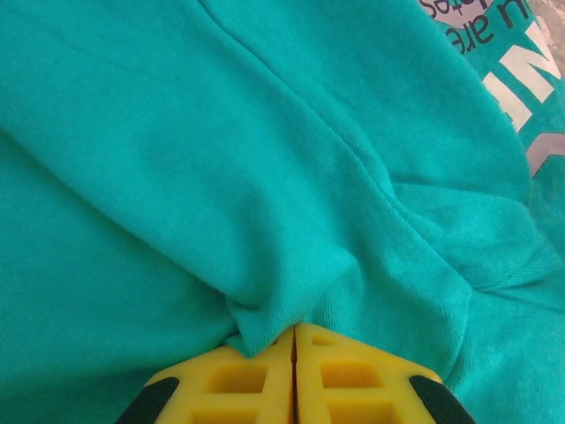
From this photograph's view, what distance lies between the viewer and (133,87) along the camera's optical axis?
82 mm

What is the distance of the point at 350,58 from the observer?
112 mm

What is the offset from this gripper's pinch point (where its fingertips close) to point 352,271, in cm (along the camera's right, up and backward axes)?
(1.8, 1.8, -0.7)

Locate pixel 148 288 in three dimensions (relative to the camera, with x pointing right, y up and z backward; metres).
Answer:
(-0.032, -0.017, -0.079)

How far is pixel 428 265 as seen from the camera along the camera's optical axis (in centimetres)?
10.5

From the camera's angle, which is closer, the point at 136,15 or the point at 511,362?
the point at 136,15

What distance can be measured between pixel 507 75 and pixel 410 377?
0.177m

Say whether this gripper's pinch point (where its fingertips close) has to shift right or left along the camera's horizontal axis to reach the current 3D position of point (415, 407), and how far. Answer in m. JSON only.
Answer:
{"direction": "right", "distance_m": 0.019}

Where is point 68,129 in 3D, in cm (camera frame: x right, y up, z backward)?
(-4.6, 1.8, -7.3)

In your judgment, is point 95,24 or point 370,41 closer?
point 95,24

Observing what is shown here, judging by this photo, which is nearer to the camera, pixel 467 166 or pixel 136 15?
pixel 136 15

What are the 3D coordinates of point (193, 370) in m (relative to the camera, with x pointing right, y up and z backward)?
(-0.018, -0.030, -0.066)

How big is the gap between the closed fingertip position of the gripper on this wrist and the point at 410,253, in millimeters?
44

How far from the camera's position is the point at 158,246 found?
0.076 metres

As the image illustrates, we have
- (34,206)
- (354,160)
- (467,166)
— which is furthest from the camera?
(467,166)

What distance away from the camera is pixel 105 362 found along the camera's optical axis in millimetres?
74

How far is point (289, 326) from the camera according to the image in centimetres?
8.1

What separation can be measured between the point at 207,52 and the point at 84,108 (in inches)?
1.32

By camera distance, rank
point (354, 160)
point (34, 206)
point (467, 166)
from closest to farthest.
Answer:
point (34, 206)
point (354, 160)
point (467, 166)

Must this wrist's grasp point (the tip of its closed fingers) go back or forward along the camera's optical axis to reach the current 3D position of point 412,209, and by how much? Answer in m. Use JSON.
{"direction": "forward", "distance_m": 0.021}

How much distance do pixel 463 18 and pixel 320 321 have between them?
0.551 ft

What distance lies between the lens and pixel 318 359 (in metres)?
0.070

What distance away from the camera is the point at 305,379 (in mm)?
63

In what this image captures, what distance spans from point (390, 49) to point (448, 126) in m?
0.034

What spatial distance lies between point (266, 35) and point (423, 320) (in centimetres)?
9.5

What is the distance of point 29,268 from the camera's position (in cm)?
7.1

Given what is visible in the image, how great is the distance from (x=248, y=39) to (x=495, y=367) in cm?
12.8
